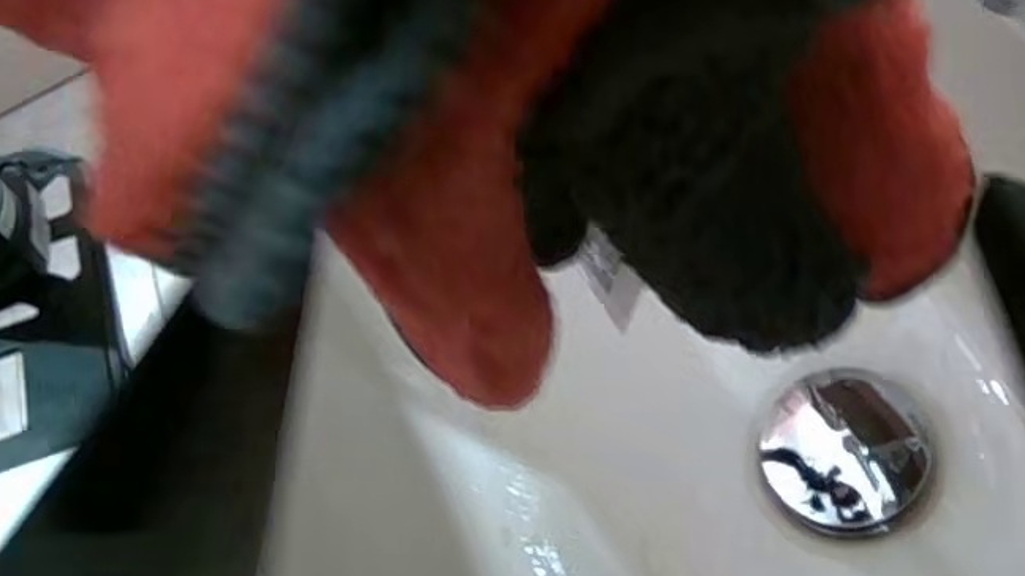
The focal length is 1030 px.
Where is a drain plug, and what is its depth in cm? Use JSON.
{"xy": [842, 435], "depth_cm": 41.9}
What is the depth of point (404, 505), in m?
0.429
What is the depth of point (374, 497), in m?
0.416
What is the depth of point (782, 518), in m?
0.418
